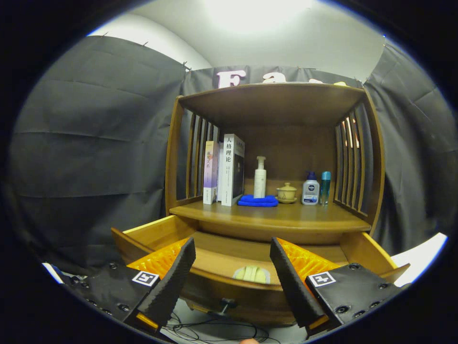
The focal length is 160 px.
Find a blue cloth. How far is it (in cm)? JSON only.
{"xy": [246, 201], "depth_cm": 50.8}
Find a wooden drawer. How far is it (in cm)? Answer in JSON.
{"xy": [225, 253], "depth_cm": 35.1}
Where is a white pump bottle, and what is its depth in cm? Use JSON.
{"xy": [259, 172], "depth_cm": 56.3}
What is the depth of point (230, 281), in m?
0.144
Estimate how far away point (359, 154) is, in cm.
33.1
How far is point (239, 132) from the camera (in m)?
0.695
